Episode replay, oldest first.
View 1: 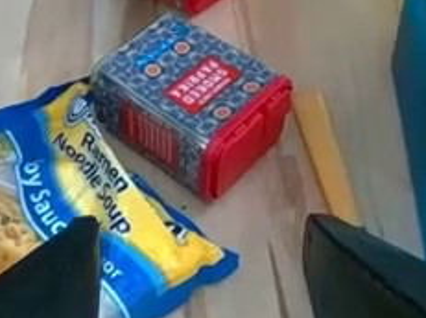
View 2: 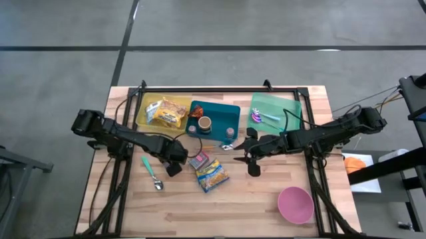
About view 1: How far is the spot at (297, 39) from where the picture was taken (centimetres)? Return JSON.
{"answer_cm": 38.5}
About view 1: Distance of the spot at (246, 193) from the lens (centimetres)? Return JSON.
{"answer_cm": 31.3}
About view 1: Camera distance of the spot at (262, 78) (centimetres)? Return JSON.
{"answer_cm": 30.1}
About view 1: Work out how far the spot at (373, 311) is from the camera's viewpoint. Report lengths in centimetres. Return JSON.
{"answer_cm": 8.2}
